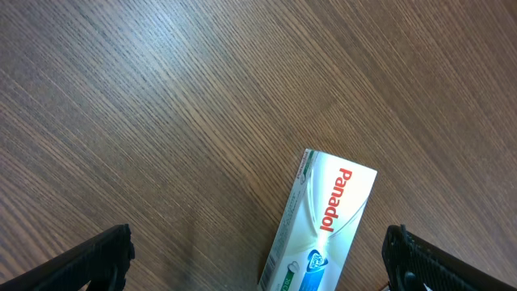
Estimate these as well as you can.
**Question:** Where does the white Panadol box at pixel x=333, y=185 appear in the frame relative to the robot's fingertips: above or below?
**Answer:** above

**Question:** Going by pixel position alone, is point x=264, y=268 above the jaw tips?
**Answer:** no

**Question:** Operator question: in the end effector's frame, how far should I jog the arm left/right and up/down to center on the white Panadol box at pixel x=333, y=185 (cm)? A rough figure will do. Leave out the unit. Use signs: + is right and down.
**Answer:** 5, 4

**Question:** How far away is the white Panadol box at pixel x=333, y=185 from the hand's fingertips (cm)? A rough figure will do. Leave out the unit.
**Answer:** 11

